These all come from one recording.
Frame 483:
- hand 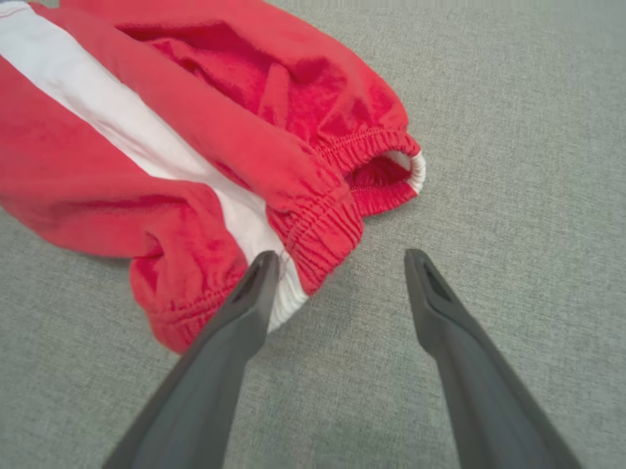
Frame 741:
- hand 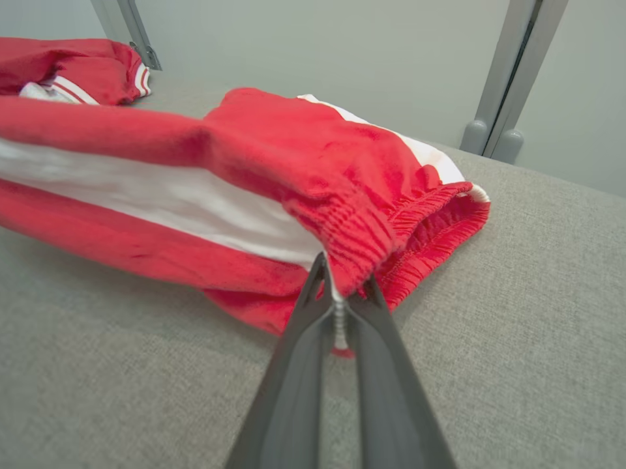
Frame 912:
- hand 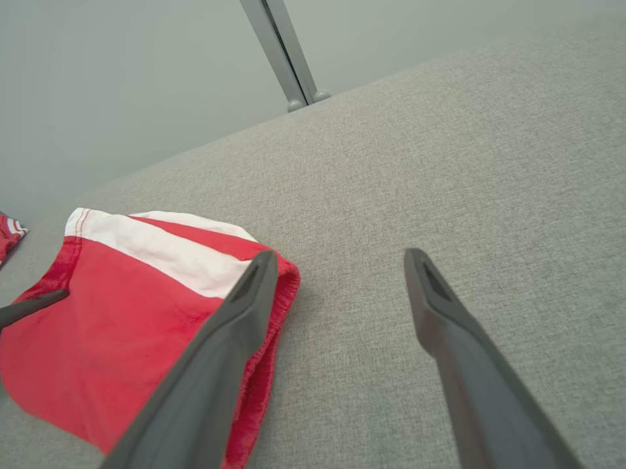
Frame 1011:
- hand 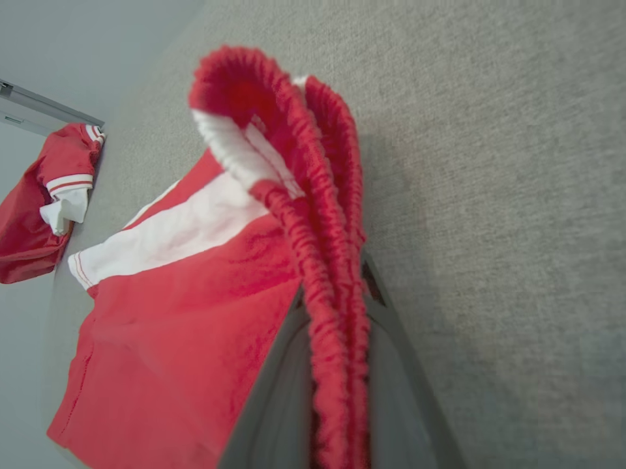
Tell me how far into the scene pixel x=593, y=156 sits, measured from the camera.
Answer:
8.1 centimeters
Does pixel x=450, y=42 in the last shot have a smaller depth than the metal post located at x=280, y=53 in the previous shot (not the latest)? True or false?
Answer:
True
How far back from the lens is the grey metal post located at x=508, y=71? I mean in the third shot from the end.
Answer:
51.4 centimeters
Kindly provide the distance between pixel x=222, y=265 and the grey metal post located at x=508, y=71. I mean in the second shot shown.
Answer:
60.2 centimeters
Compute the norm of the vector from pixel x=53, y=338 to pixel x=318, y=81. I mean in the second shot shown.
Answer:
70.0 centimeters
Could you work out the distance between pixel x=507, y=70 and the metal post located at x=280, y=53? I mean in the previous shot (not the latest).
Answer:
51.1 centimeters
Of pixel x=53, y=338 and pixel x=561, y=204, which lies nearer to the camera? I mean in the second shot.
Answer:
Pixel x=53, y=338
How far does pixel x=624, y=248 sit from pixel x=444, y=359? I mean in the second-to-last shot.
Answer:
16.3 centimeters
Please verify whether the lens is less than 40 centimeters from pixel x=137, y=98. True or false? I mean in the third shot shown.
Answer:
False
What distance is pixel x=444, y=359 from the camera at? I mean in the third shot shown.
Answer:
7.4 centimeters
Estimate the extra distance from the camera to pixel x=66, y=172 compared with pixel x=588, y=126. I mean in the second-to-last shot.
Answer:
67.2 centimeters
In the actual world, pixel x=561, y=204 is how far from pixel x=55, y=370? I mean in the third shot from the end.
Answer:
37.4 centimeters
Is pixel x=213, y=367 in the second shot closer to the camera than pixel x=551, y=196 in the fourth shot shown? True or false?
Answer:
False
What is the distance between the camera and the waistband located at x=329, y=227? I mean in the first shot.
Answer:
10.0 centimeters
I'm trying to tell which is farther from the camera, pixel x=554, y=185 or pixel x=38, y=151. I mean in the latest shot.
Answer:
Pixel x=38, y=151
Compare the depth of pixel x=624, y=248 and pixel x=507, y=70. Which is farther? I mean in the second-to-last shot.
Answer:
Pixel x=507, y=70
